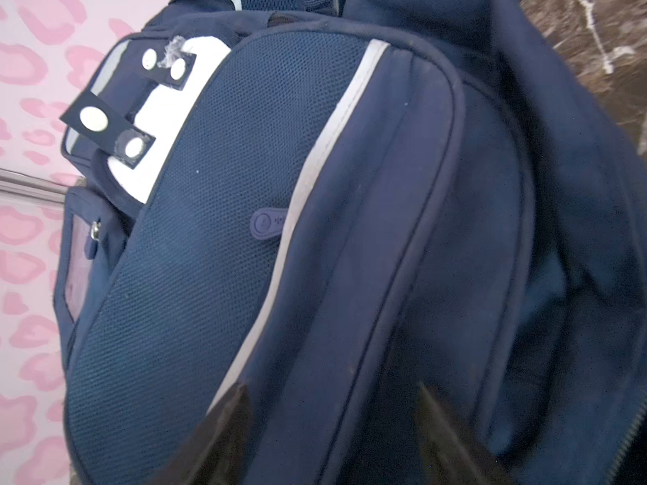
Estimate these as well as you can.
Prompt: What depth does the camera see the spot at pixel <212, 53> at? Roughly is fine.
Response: About 19 cm from the camera.

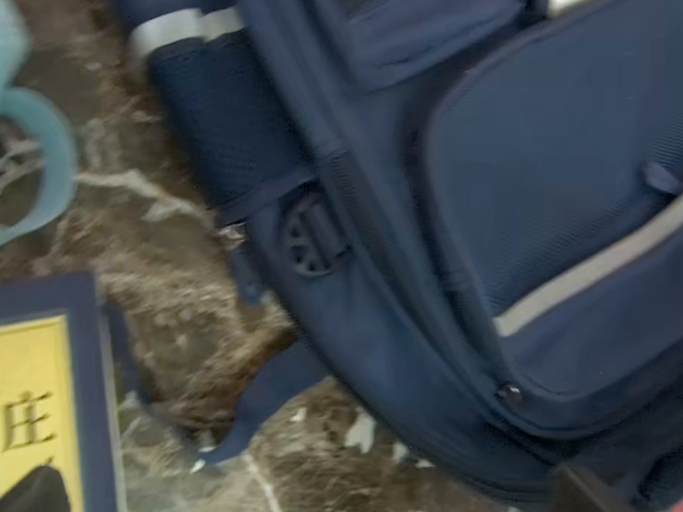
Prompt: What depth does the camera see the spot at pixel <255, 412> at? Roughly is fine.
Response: About 23 cm from the camera.

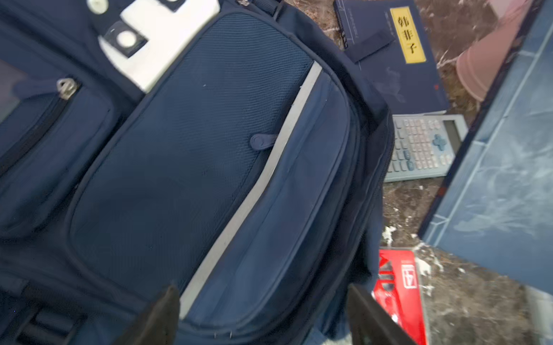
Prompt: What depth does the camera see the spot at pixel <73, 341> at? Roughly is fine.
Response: About 16 cm from the camera.

